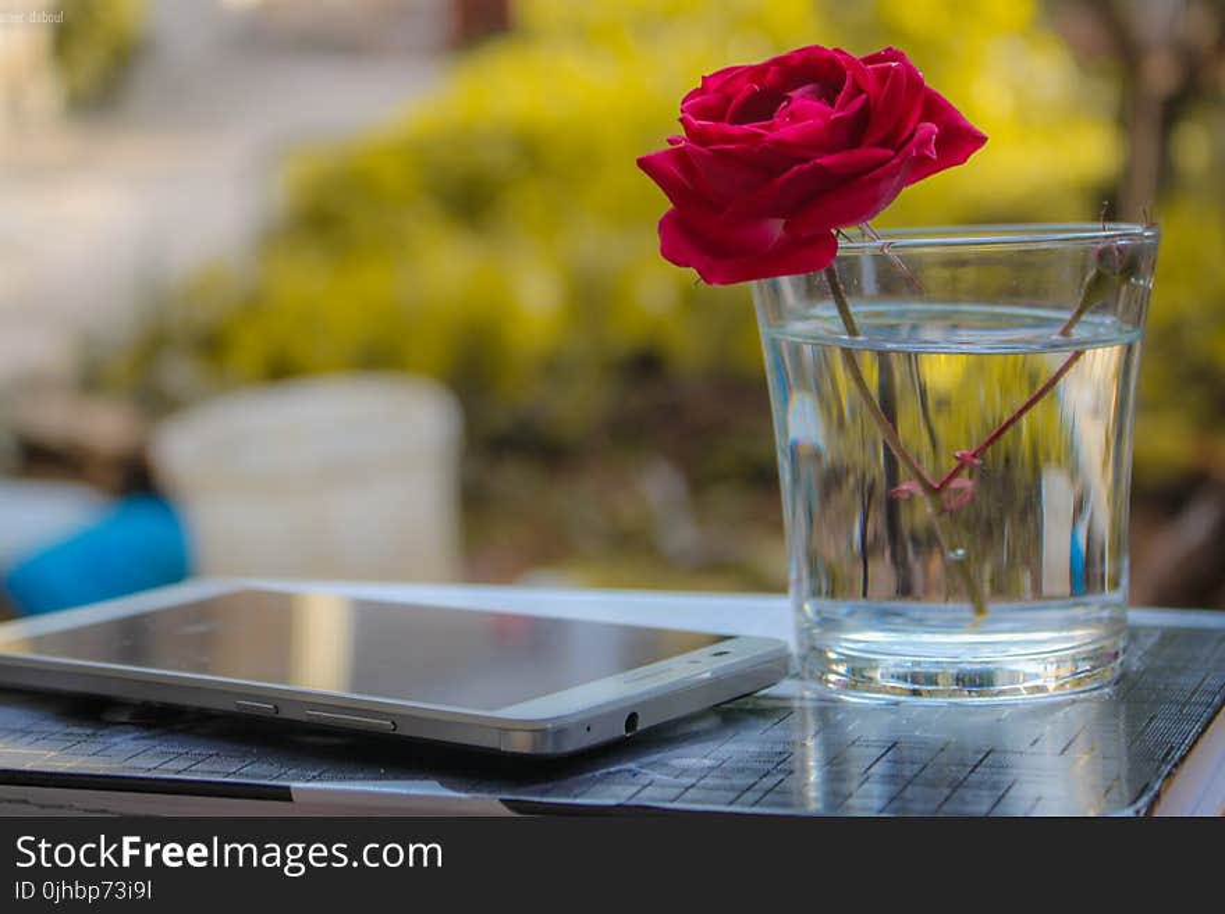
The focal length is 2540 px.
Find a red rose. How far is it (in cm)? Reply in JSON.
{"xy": [796, 157], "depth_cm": 49.1}
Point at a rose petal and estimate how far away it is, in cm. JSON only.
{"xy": [745, 260], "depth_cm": 50.1}
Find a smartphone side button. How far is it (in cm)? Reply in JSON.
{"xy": [351, 721], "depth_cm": 50.0}
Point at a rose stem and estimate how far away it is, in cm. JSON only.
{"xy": [898, 444], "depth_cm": 52.9}
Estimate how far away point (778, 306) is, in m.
0.549
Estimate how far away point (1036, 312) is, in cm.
53.3
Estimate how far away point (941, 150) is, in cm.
50.8
